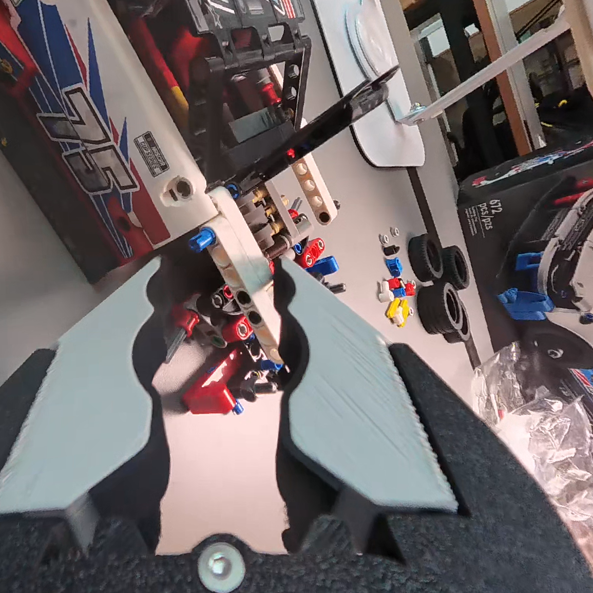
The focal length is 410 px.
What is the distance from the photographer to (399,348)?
100 millimetres

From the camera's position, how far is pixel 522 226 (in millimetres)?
518

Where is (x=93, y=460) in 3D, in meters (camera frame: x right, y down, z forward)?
(-0.034, 0.027, 0.063)

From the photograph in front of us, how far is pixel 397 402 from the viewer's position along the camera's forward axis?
8.5 cm

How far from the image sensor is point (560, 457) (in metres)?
0.41

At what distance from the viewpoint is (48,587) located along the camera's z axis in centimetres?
4.4

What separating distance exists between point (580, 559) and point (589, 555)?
0.41 m

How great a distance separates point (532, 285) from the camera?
516mm

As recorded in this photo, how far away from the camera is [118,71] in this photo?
0.364ft

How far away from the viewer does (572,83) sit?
8.609ft

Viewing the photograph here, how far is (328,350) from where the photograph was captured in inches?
3.75

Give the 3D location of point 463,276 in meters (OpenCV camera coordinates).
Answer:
(0.155, -0.019, 0.440)

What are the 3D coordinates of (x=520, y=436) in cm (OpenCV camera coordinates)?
(18.4, 12.0, 39.3)
